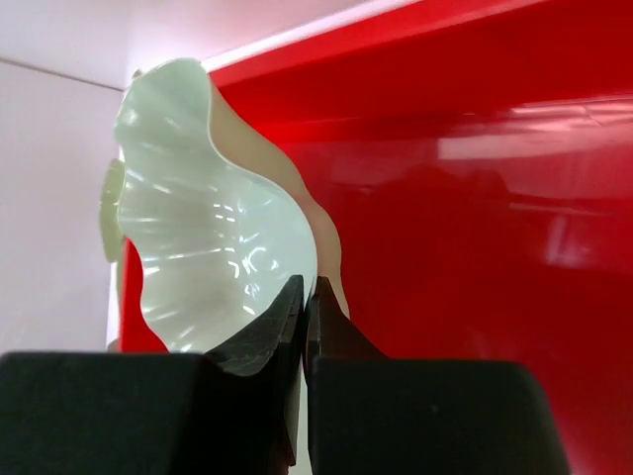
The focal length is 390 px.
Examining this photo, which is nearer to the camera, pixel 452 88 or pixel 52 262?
pixel 452 88

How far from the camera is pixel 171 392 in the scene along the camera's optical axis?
0.032 m

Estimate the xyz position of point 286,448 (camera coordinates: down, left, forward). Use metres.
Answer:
(0.041, 0.007, 0.074)

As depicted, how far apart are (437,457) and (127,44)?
1.668 ft

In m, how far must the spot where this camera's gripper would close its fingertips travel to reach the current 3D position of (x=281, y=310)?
0.045

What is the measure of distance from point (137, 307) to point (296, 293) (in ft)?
1.106

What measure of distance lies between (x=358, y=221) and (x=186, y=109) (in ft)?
0.403

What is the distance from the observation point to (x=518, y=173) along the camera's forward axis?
182mm

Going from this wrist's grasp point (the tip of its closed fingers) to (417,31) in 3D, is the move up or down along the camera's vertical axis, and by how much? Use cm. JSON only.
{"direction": "up", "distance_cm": 9.2}

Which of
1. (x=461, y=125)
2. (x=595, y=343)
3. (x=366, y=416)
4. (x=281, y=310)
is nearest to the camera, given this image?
(x=366, y=416)

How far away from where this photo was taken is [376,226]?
24.5 centimetres

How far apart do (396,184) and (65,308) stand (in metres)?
0.710

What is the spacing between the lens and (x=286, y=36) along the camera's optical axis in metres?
0.328

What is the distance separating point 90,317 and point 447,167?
75.0cm

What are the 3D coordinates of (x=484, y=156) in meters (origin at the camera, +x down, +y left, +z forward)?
(-0.039, -0.080, 0.195)

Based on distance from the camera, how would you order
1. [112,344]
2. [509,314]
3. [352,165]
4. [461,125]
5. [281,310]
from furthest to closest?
1. [112,344]
2. [352,165]
3. [461,125]
4. [509,314]
5. [281,310]

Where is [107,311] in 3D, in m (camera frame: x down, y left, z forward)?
(0.148, 0.420, 0.743)

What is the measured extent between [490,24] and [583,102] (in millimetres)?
68

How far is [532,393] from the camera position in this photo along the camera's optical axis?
0.104ft

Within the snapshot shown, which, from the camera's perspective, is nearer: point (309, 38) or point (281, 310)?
point (281, 310)

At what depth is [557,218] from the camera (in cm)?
16.9

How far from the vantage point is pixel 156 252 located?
0.235 metres

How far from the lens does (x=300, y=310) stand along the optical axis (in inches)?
4.25

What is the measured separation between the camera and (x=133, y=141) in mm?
218

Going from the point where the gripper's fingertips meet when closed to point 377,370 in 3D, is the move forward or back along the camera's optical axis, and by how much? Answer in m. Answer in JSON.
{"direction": "back", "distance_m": 0.116}

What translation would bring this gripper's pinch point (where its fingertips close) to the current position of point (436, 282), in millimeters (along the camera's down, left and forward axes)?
(7, -67, 64)

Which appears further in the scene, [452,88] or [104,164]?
[104,164]
